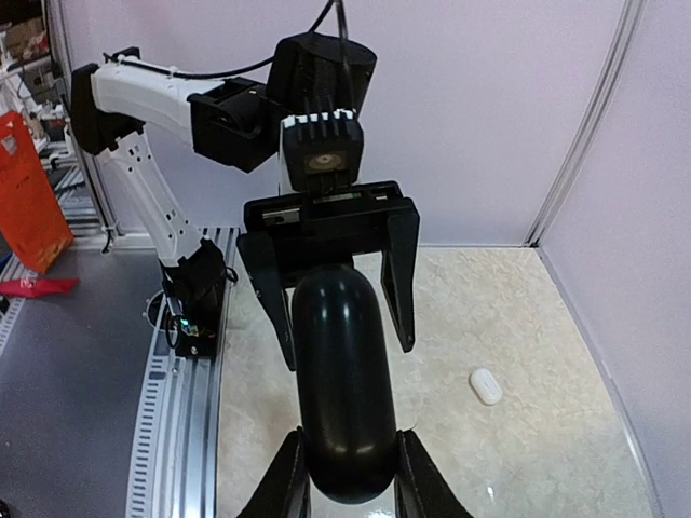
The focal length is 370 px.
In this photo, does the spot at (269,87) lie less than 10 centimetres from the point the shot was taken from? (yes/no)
no
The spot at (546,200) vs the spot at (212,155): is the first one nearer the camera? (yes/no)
no
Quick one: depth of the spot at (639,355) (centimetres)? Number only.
53.0
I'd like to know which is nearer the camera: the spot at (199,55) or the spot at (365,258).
spot at (199,55)
